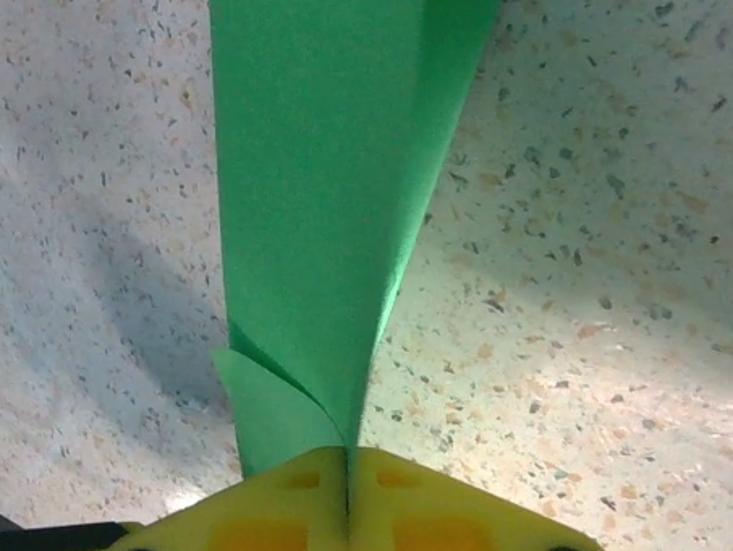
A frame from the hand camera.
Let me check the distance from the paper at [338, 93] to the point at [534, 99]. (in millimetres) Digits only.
38
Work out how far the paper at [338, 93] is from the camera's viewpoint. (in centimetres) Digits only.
12.5
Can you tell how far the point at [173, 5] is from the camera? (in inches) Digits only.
5.9
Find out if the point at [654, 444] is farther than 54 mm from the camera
yes
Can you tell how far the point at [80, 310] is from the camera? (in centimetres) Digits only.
21.6
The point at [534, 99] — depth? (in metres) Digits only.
0.110
